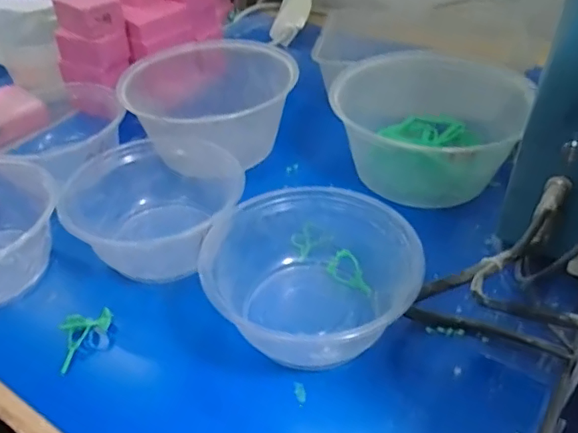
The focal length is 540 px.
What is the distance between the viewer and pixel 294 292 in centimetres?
38.1

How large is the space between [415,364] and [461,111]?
0.965 ft

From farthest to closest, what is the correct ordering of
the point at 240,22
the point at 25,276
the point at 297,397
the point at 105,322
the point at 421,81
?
the point at 240,22 → the point at 421,81 → the point at 25,276 → the point at 105,322 → the point at 297,397

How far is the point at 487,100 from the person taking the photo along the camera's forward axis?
539 millimetres

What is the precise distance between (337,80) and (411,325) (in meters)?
0.223

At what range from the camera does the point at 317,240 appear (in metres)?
0.429

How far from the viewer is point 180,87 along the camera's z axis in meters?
0.572

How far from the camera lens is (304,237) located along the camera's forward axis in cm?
43.3

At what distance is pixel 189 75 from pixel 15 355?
337 millimetres

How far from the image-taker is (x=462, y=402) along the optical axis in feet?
1.056

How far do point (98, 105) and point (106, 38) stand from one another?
0.075 metres

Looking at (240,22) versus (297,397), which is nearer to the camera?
(297,397)

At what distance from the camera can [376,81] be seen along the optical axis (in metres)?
0.503

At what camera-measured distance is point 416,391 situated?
0.329m

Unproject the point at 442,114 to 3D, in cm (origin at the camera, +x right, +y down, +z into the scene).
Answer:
(15.2, -10.1, 54.0)

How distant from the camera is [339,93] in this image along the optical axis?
1.528 ft

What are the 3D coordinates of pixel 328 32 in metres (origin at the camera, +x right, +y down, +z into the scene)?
(0.043, -0.204, 0.597)

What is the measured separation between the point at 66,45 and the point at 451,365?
495 mm

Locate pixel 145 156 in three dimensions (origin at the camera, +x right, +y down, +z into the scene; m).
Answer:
(-0.125, -0.052, 0.462)

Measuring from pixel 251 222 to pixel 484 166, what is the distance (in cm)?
19.7

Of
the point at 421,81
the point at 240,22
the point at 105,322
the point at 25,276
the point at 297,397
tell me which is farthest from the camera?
the point at 240,22

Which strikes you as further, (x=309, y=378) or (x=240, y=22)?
(x=240, y=22)

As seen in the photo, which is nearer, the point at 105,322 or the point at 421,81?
the point at 105,322
